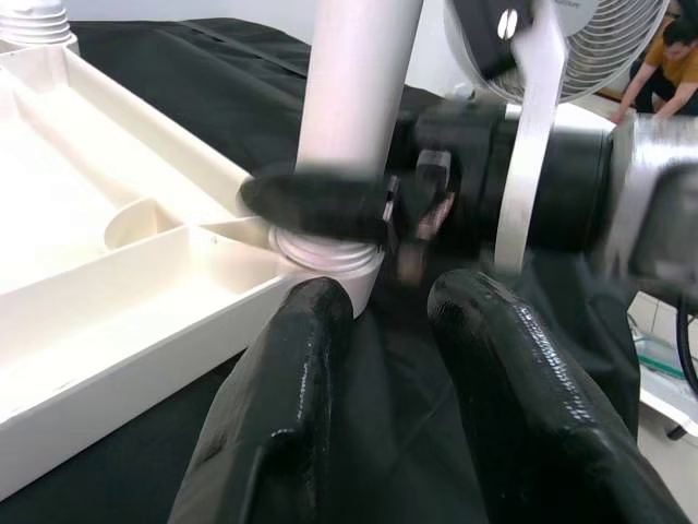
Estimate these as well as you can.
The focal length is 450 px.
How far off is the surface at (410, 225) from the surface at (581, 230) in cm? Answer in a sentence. The actual distance between the surface at (581, 230) and the surface at (410, 225) is close to 5.5 centimetres.
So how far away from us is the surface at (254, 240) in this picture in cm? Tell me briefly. The depth of the surface at (254, 240) is 20.6 centimetres.
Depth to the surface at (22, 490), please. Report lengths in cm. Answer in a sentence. In camera coordinates, the surface at (22, 490) has a depth of 14.5 centimetres.
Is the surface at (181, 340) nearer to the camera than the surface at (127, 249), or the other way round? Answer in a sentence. Looking at the surface at (127, 249) and the surface at (181, 340), what sits nearer the lens is the surface at (181, 340).
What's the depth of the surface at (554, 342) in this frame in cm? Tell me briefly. The depth at the surface at (554, 342) is 6.7 centimetres.
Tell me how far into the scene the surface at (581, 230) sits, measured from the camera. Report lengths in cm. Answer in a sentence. From the viewpoint of this photo, the surface at (581, 230) is 14.1 centimetres away.
